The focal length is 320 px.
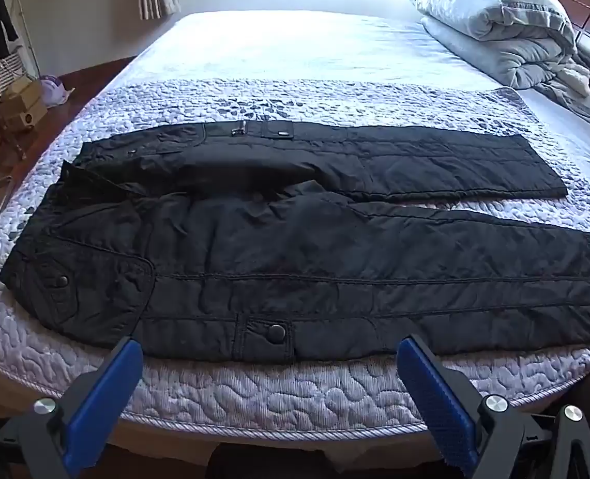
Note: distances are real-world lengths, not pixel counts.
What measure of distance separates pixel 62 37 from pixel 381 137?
8.504ft

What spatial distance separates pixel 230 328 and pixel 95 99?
837 mm

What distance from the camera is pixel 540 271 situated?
0.36 meters

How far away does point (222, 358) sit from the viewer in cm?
28.6

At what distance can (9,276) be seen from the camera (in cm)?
30.1

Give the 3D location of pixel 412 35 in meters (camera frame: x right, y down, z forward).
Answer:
(0.535, -0.895, 1.121)

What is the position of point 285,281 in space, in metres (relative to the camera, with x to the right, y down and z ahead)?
(-0.010, 0.045, 0.340)

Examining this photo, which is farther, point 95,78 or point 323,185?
point 95,78

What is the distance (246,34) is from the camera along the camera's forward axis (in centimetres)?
104.6

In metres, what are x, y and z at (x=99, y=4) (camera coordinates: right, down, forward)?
(-1.345, -1.710, 1.465)

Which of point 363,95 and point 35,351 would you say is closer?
point 35,351

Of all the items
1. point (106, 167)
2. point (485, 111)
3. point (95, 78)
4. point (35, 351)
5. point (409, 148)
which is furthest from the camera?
point (95, 78)

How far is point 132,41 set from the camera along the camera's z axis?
1.77 m

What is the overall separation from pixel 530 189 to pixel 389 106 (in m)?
0.37

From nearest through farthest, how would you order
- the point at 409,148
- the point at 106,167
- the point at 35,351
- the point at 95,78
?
the point at 35,351 → the point at 106,167 → the point at 409,148 → the point at 95,78

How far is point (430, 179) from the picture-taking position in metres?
0.47

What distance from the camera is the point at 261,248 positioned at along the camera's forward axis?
14.18 inches

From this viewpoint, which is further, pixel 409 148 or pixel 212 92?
pixel 212 92

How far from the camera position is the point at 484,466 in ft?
0.16

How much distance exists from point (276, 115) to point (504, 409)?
24.78 inches

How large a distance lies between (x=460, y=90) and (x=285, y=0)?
1.52 meters

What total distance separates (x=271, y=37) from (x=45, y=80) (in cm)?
202.2

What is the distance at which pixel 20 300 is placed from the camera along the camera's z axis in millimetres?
290
